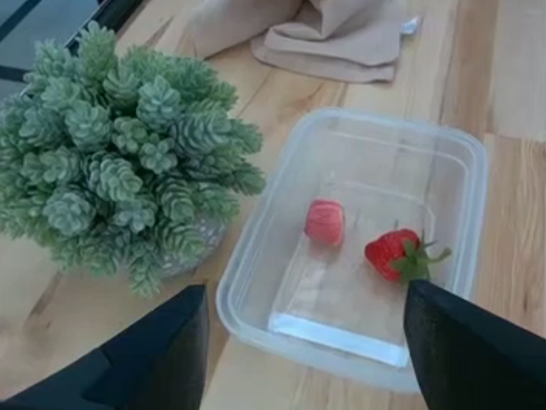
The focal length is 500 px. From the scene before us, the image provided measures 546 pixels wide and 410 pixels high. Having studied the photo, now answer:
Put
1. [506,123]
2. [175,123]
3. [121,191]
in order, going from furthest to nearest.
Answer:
[506,123] > [175,123] > [121,191]

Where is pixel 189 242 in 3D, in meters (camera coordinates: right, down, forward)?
(-0.042, 0.019, 0.250)

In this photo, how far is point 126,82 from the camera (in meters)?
0.25

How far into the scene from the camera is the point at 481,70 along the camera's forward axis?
437 millimetres

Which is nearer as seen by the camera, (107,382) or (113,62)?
(107,382)

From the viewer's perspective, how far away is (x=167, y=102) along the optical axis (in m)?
0.23

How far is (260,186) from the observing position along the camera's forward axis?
0.29m

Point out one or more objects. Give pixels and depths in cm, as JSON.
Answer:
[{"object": "red toy strawberry", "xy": [401, 254], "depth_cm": 29.8}]

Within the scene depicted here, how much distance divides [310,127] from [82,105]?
155 mm

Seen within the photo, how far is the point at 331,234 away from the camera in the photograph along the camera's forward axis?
12.60 inches

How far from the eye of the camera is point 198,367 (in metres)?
0.09

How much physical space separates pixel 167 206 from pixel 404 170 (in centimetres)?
19.7

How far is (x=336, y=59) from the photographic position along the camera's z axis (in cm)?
44.1

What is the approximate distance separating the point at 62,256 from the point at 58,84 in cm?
8.6

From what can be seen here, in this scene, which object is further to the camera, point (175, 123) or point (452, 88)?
point (452, 88)

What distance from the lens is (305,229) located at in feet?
1.07

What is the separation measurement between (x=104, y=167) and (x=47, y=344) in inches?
5.79

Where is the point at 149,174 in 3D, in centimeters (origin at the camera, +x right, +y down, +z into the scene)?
(-6.2, -1.5, 24.8)
